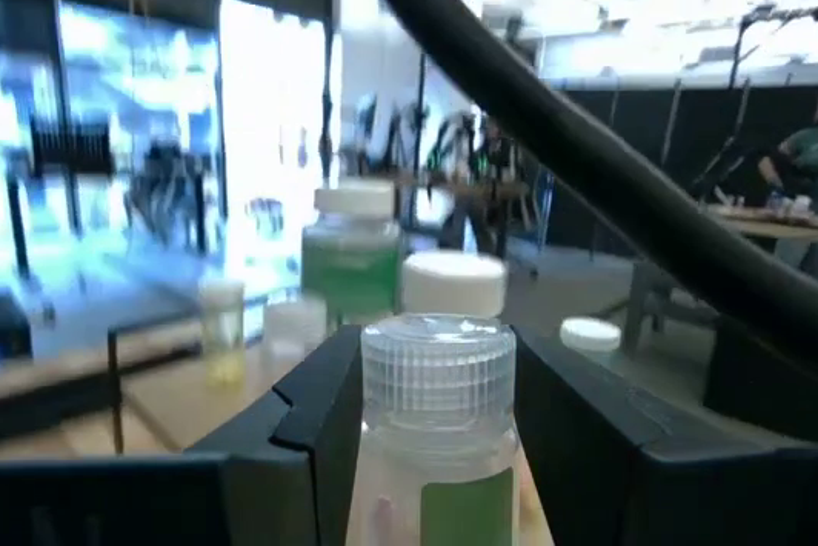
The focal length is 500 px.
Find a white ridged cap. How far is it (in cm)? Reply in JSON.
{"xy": [363, 199], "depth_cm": 29.6}
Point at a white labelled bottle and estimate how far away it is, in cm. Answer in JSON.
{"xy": [435, 499], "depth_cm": 9.7}
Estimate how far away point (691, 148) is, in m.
3.913
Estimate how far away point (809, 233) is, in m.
2.100
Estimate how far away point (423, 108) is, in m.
4.219
